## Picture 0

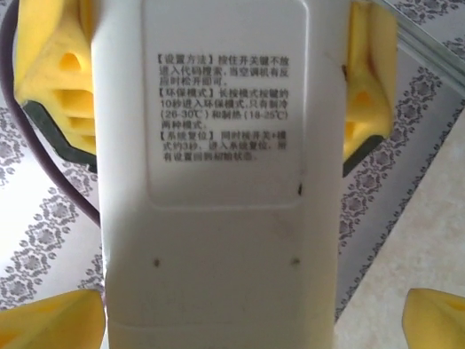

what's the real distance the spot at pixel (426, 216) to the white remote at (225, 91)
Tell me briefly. Looks like 69.7cm.
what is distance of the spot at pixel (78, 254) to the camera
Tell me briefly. Depth: 70.6cm.
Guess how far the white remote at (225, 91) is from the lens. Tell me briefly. Estimated at 6.9cm.
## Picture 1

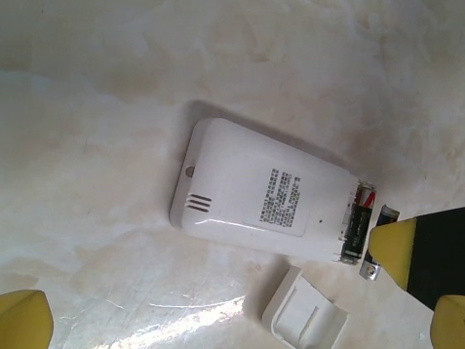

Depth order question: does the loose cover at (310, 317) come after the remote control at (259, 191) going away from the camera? yes
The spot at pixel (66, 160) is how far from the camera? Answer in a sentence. The spot at pixel (66, 160) sits about 14.8cm away.
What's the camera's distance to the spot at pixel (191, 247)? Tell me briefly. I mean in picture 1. 18.0cm.
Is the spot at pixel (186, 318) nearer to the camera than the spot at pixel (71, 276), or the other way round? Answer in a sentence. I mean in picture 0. It's the spot at pixel (186, 318).
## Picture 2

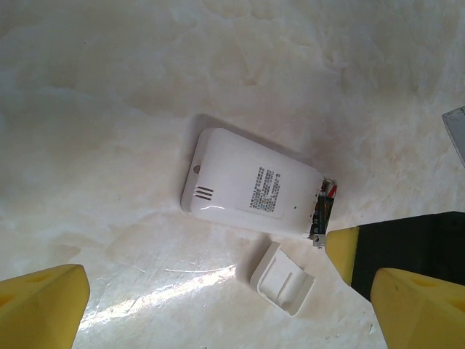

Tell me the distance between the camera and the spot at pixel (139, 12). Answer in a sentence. The depth is 14.7cm.
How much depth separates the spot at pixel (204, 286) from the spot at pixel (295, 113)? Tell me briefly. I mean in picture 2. 3.3cm more distance.
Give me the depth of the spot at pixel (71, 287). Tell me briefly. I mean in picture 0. Approximately 71.6cm.
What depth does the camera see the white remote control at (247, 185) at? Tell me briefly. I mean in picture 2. Close to 17.2cm.
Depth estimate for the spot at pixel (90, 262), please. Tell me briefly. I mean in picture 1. 15.5cm.
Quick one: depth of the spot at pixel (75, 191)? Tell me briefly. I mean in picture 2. About 13.7cm.
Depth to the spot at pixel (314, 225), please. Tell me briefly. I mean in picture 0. Close to 7.7cm.
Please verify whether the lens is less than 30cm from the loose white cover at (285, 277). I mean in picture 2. yes
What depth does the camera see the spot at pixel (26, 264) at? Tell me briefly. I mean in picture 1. 14.3cm from the camera.
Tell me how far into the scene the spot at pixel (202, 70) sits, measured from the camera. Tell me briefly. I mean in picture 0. Estimated at 6.8cm.
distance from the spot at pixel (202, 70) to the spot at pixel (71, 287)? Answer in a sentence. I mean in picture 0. I get 76.3cm.
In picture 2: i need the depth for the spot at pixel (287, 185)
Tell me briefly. Depth: 19.0cm.
